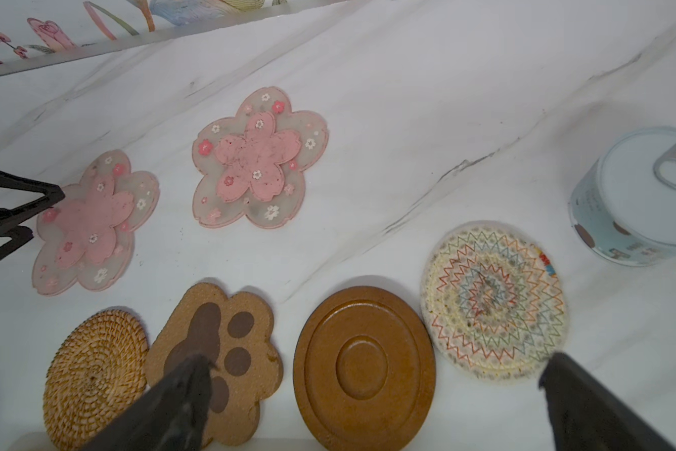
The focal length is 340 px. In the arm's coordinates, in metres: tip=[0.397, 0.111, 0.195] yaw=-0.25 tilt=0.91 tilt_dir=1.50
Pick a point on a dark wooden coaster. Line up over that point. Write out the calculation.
Dark wooden coaster: at (362, 365)
Going straight down, the gripper lands at: (422, 353)
Gap right in the picture ≈ -0.047 m
Gap up in the picture ≈ -0.008 m
Picture right, in the arm's axes = (cos(yaw), sin(yaw)) = (cos(-0.25), sin(-0.25)) = (0.969, -0.247)
Picture up, in the arm's axes = (-sin(yaw), cos(yaw)) = (0.247, 0.969)
Move = gap right · picture right + gap up · picture up = -0.047 · (0.969, -0.247) + (-0.008) · (0.247, 0.969) = (-0.048, 0.004) m
Target = tip + move = (0.397, 0.111) + (-0.048, 0.004) = (0.349, 0.115) m
Distance to move = √((-0.048)² + 0.004²) = 0.048 m
Lined up already (within 0.02 m)? 0.048 ≥ 0.02, so no
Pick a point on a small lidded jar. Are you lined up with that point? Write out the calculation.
Small lidded jar: at (657, 197)
Going straight down, the gripper lands at: (422, 353)
Gap right in the picture ≈ 0.151 m
Gap up in the picture ≈ 0.081 m
Picture right, in the arm's axes = (cos(yaw), sin(yaw)) = (cos(-0.25), sin(-0.25)) = (0.969, -0.247)
Picture up, in the arm's axes = (-sin(yaw), cos(yaw)) = (0.247, 0.969)
Move = gap right · picture right + gap up · picture up = 0.151 · (0.969, -0.247) + 0.081 · (0.247, 0.969) = (0.166, 0.041) m
Target = tip + move = (0.397, 0.111) + (0.166, 0.041) = (0.563, 0.152) m
Distance to move = √(0.166² + 0.041²) = 0.171 m
Lined up (within 0.02 m)? 0.171 ≥ 0.02, so no
